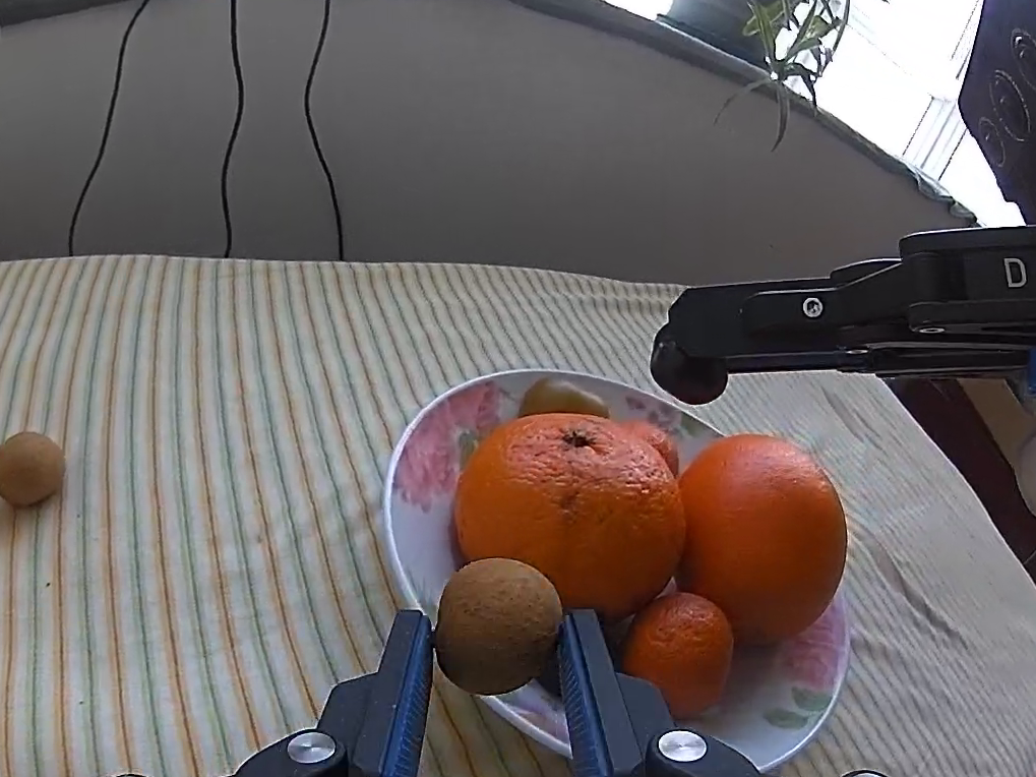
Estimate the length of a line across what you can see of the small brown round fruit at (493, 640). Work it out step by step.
Physical size ≈ 2.7 cm
Edges: (480, 694), (513, 561)
Size in pixels = √((513 − 480)² + (694 − 561)²) = 137 px
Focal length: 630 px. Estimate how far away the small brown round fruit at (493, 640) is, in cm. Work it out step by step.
Depth = focal length × physical size ÷ size in pixels = 630 × 2.7 ÷ 137 = 12.4 cm
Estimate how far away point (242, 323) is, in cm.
27.3
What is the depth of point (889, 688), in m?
0.229
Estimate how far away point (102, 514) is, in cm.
18.2
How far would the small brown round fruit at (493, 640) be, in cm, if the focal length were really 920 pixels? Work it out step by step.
Depth = focal length × physical size ÷ size in pixels = 920 × 2.7 ÷ 137 = 18.1 cm
